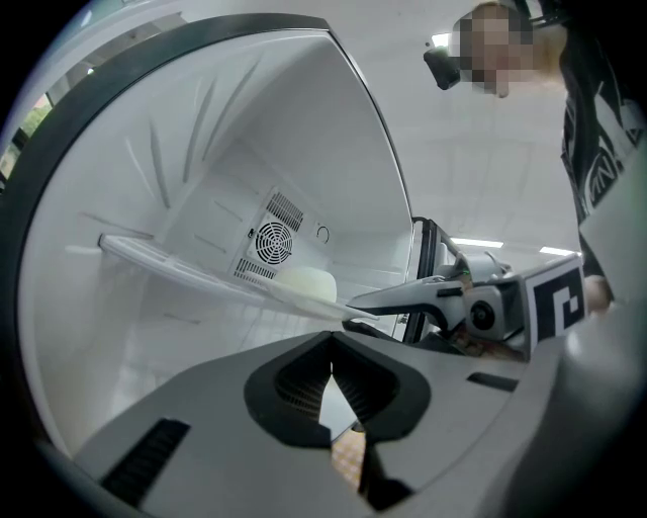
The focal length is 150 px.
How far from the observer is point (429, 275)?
0.900ft

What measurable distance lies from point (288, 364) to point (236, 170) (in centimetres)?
28.4

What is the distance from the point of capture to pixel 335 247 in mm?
424

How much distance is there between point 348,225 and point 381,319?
0.786ft

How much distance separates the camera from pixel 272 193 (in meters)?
0.275

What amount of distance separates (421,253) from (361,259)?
0.449ft

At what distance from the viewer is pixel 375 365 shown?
2.51 inches

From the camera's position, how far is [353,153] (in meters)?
0.204

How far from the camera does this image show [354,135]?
175mm

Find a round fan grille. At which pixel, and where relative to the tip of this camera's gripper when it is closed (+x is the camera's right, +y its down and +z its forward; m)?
[274, 243], offset (-0.106, -0.083, 0.175)

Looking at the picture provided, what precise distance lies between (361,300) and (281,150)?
26.8 cm

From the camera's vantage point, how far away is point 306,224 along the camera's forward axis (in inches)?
13.85

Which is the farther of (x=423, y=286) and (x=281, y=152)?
(x=281, y=152)

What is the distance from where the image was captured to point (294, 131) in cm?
18.8

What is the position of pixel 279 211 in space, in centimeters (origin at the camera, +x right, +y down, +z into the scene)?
(-9.2, -9.4, 29.3)

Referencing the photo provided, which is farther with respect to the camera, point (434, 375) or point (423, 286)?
point (423, 286)

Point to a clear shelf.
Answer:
(171,261)

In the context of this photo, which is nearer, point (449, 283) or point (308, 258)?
point (449, 283)

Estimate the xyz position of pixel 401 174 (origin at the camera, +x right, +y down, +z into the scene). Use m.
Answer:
(0.127, -0.141, 0.221)
